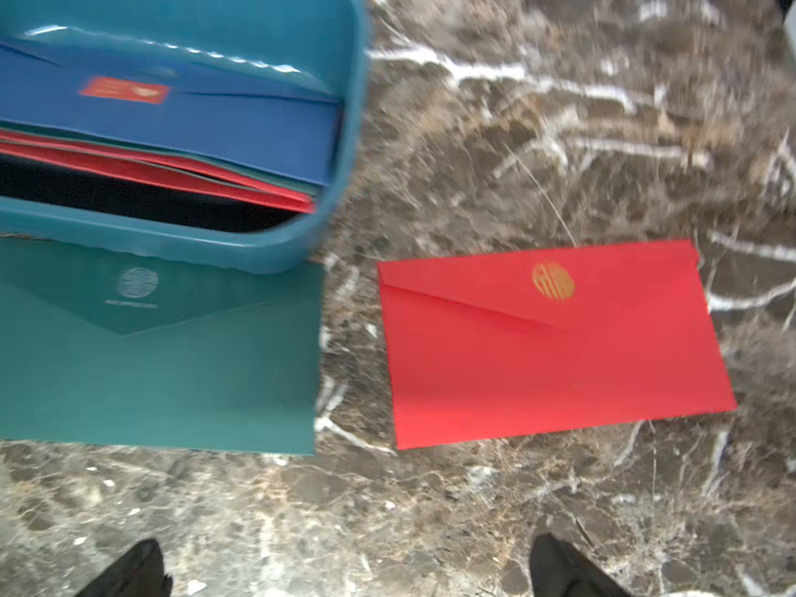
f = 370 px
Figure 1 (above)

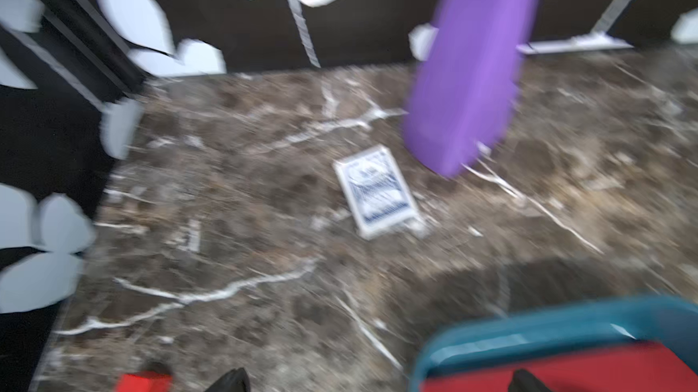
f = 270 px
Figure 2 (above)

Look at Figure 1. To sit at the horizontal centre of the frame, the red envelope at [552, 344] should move left.
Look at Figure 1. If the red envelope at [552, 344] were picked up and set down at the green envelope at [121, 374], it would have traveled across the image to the left.
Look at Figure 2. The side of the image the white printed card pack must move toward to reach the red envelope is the right.
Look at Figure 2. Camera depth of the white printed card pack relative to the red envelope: farther.
